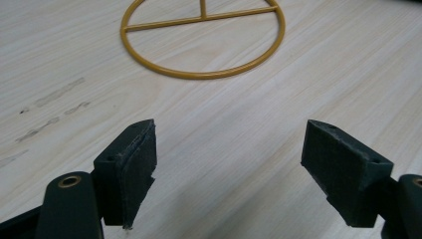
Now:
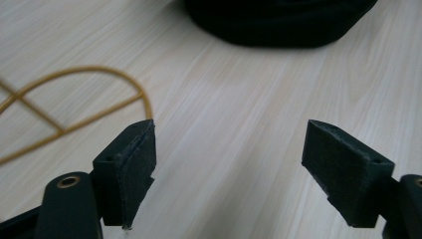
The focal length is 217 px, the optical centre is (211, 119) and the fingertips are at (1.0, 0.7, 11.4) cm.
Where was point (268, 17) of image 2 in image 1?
out of view
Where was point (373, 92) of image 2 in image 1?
out of view
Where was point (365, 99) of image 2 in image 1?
out of view
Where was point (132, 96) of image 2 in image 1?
[267, 7]
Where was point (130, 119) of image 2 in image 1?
[262, 25]
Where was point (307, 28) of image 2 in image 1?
out of view
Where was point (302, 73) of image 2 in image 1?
out of view
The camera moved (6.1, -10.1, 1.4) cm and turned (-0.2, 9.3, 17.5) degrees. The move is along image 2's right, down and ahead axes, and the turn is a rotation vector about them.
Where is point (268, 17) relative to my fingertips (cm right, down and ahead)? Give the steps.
Same point in image 1: out of view, so can't triangulate
Depth ≈ 21.7 cm
Right of the camera = (x - centre x) × depth / focal length = (268 - 211) × 21.7 / 217 = 5.7 cm
Down from the camera = (y - centre y) × depth / focal length = (17 - 119) × 21.7 / 217 = -10.2 cm
From the fingertips = (right, down, depth) - fingertips = (5.7, -10.2, 21.7) - (1.0, 0.7, 11.4) = (4.7, -10.9, 10.3) cm
Between the fingers? no
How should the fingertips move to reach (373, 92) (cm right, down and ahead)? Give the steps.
Same point in image 1: out of view, so can't triangulate
Depth ≈ 20.5 cm
Right of the camera ≈ 15.6 cm
Down from the camera ≈ -2.6 cm
From the fingertips = (right, down, depth) - fingertips = (15.6, -2.6, 20.5) - (1.0, 0.7, 11.4) = (14.6, -3.3, 9.1) cm
Between the fingers? no
